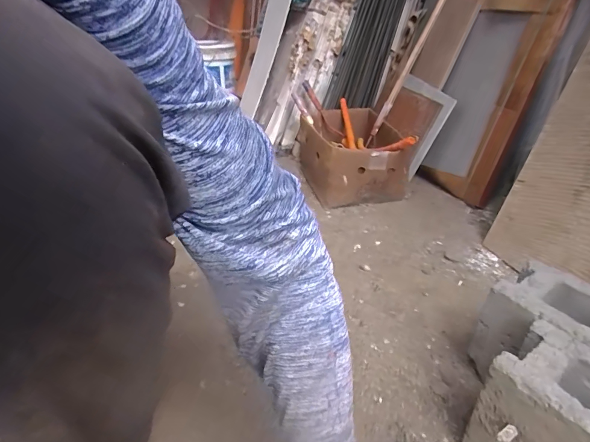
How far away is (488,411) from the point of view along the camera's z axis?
0.440 m

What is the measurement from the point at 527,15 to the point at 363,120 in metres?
0.535

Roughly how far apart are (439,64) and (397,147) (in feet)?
1.663

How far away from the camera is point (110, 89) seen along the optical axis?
130mm

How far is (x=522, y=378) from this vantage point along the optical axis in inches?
15.40

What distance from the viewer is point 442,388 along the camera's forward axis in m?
0.585

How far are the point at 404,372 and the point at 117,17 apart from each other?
64.2cm

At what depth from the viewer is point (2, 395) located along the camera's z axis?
137 mm

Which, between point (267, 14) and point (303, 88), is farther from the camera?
point (267, 14)

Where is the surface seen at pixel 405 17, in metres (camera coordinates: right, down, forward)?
(0.406, -0.748, 1.305)

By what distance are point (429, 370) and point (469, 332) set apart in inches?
4.70

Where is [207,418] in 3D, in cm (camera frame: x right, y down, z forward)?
(-13.5, 30.7, 57.1)

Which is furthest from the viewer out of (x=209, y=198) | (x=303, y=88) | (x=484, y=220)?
(x=303, y=88)

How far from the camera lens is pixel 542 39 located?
800 millimetres

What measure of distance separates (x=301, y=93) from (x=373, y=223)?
1.722 ft

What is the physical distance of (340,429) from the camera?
275mm

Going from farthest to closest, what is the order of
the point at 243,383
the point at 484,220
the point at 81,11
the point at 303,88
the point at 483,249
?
1. the point at 303,88
2. the point at 484,220
3. the point at 483,249
4. the point at 243,383
5. the point at 81,11

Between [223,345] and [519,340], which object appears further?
[223,345]

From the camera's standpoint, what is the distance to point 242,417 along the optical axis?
57.1 cm

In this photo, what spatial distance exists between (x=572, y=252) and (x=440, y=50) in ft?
2.685

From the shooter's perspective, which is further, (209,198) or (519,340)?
(519,340)

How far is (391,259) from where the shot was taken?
0.877 meters

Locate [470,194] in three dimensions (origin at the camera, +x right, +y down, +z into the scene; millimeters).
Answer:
(519, -77, 1036)
